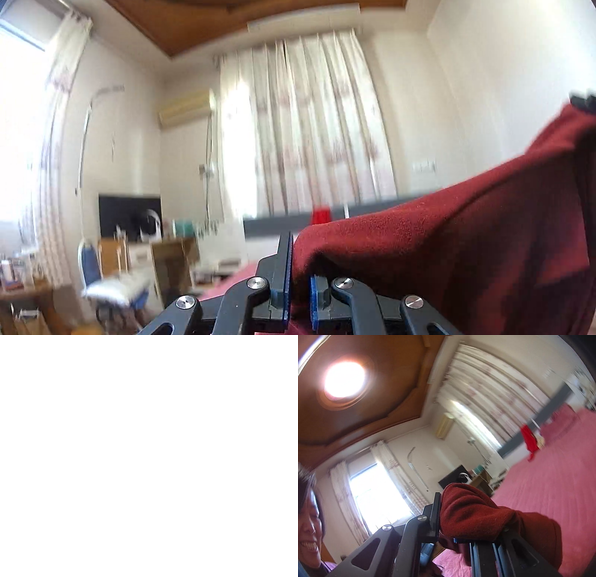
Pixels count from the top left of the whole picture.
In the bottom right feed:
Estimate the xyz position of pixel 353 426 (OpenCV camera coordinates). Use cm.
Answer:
(-186.1, -79.1, 167.5)

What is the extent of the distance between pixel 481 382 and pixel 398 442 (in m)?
2.38

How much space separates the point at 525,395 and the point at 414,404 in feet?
7.72

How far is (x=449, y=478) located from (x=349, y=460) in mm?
2536

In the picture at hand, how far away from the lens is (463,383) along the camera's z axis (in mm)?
1902

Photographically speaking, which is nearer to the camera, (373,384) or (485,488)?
(373,384)

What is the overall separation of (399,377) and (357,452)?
6.211 ft

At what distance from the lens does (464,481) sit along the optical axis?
254.3cm

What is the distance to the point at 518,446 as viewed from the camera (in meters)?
1.71

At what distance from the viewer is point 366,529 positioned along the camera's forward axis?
1578mm

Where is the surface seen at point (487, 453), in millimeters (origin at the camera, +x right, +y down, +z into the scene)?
(926, -251, 2404)

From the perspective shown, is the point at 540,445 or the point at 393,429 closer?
the point at 540,445

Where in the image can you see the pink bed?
(559,484)

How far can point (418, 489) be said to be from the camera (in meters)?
2.40

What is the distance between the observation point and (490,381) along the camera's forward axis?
1511mm

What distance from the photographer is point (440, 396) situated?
8.153 ft

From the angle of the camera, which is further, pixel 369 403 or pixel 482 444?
pixel 482 444

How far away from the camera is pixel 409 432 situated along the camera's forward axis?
303.1 cm
